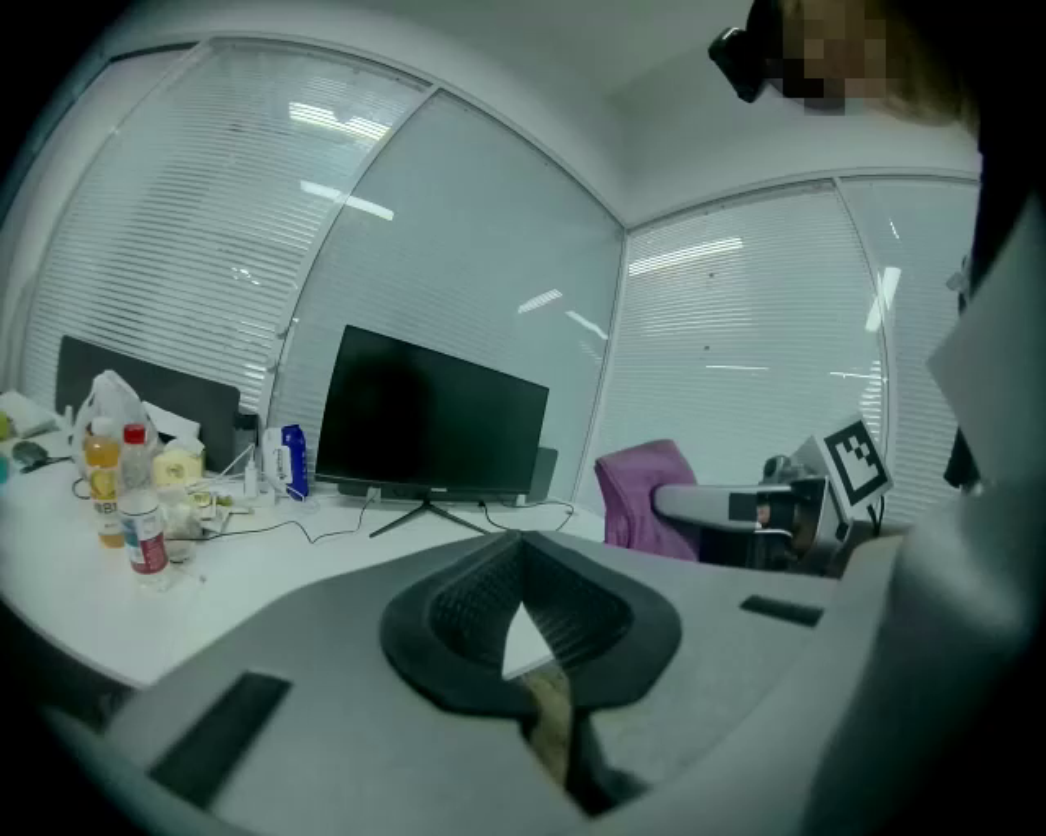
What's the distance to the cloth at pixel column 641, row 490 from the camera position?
181 mm.
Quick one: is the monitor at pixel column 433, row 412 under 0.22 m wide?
No.
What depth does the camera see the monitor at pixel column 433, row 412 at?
615 mm.
